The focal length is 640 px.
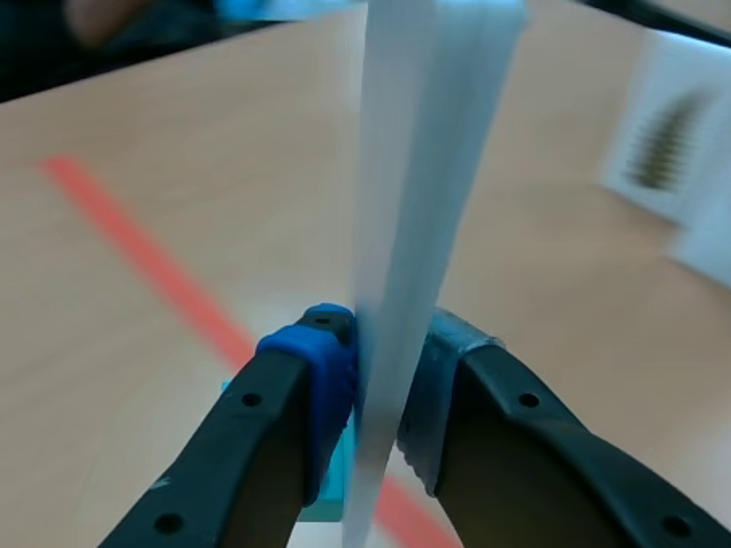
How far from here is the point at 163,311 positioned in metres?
0.329

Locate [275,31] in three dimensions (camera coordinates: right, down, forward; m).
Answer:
(-0.082, -0.218, 0.576)

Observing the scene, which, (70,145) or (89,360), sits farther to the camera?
(70,145)

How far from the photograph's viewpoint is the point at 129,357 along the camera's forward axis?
0.306 metres

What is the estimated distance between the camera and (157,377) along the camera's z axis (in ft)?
0.979

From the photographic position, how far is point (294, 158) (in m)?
0.438

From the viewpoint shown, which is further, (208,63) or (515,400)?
(208,63)

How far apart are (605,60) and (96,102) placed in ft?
1.413

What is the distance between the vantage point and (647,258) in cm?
39.3

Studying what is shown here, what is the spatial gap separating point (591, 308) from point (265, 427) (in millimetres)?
305

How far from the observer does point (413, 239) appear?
7.0cm

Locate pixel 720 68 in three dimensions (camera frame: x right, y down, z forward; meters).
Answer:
(0.207, -0.120, 0.389)

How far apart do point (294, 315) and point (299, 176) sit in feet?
0.405

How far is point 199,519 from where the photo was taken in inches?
2.63

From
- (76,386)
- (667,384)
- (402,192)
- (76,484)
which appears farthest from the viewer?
(667,384)

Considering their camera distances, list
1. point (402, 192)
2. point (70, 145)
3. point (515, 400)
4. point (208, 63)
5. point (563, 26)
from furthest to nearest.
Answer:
1. point (563, 26)
2. point (208, 63)
3. point (70, 145)
4. point (515, 400)
5. point (402, 192)

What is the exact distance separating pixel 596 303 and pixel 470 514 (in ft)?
0.925

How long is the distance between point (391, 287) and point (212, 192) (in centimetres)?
34.8

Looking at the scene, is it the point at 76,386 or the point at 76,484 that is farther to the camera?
the point at 76,386

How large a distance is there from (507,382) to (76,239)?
1.086 feet

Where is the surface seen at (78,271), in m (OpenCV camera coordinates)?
(-0.161, -0.001, 0.345)

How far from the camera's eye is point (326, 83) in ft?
1.690

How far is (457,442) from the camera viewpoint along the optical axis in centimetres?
10.5
